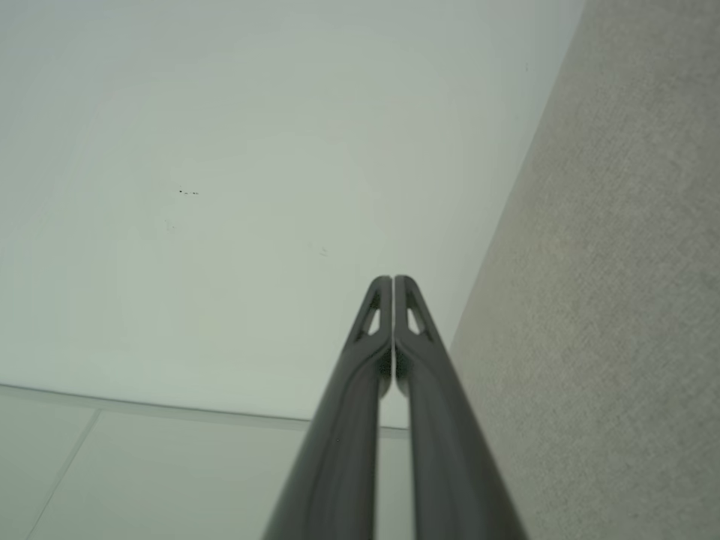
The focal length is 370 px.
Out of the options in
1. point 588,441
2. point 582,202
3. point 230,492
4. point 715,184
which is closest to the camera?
point 715,184

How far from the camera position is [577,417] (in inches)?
8.70

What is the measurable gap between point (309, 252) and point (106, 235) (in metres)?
0.399

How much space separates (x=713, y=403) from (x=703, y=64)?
15.9 centimetres

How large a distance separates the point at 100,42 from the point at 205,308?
53.4 cm

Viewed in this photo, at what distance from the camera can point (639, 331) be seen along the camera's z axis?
0.592ft

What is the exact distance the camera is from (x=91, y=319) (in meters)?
0.851

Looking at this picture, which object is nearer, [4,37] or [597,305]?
[597,305]

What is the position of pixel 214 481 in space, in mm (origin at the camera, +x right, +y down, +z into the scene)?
(-302, 441, 784)

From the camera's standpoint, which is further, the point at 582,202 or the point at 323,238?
the point at 323,238

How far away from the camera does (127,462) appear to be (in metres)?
0.808

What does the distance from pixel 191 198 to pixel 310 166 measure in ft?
0.829

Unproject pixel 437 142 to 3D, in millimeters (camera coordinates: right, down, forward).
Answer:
(127, -209, 588)

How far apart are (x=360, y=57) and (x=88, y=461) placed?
0.953 m

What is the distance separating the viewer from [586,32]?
27.7 cm

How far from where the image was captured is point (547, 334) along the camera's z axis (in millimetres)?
268

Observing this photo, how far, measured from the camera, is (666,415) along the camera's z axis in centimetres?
15.9

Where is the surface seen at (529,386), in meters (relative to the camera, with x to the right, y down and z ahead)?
(0.137, 0.094, 0.286)

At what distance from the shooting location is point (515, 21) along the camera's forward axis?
18.70 inches

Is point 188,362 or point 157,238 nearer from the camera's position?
point 157,238

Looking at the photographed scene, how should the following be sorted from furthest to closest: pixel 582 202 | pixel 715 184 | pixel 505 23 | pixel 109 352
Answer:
pixel 109 352 → pixel 505 23 → pixel 582 202 → pixel 715 184

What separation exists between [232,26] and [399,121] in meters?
0.279

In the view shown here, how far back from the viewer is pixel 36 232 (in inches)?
28.84
